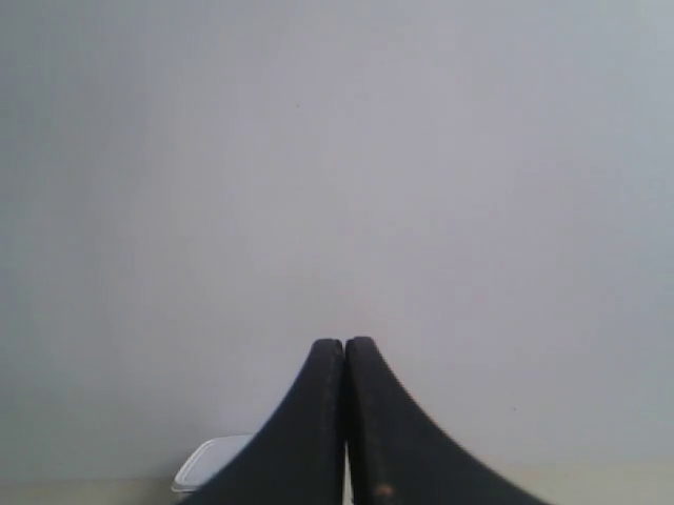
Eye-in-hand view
Input: Estimate the distance between the camera and the point at (583,329). I need it in centimeters.
Output: around 67.1 centimeters
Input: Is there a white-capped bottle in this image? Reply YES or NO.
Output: NO
Input: Can the camera see the container right now? Reply YES or NO.
Output: YES
